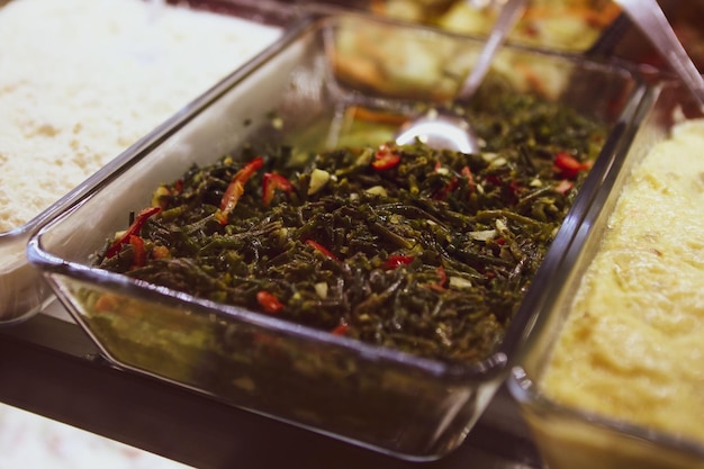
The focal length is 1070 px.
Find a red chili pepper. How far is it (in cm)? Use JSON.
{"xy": [236, 189], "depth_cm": 52.0}
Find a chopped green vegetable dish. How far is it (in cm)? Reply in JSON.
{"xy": [376, 232], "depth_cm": 48.0}
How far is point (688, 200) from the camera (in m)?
0.505
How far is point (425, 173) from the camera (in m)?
0.529
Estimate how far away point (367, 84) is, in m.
0.689
